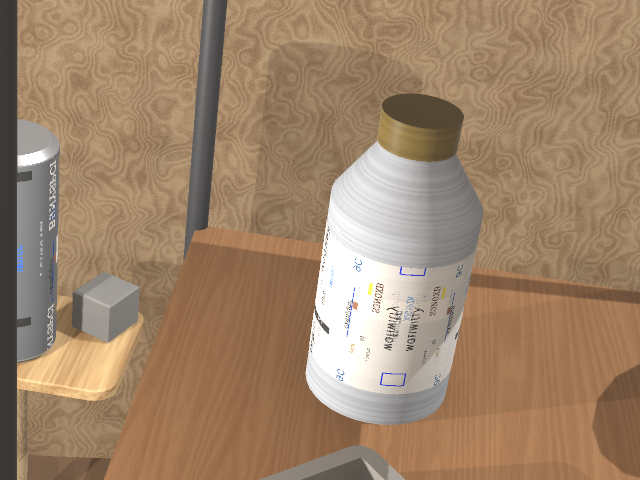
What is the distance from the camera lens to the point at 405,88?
1136mm

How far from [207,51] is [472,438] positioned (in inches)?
8.09

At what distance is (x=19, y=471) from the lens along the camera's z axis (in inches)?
31.95

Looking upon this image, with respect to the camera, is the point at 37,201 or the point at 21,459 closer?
the point at 37,201

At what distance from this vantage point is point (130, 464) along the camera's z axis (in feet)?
1.517

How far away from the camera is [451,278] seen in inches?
18.64

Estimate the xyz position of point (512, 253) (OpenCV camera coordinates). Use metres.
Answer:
(0.185, 0.013, 1.234)

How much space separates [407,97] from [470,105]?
0.688 meters

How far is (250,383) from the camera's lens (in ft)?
1.682

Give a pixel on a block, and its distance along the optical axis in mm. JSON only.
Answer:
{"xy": [105, 306], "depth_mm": 752}

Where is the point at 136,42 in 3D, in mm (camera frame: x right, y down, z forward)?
(-157, -169, 1093)

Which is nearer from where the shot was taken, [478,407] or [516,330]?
[478,407]

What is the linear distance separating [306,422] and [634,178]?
0.779m

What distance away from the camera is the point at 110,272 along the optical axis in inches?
47.57

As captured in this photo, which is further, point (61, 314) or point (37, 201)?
point (61, 314)

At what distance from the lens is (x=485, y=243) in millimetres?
1226

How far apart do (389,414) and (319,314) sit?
4.7 centimetres

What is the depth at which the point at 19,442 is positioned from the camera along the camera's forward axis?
2.623ft
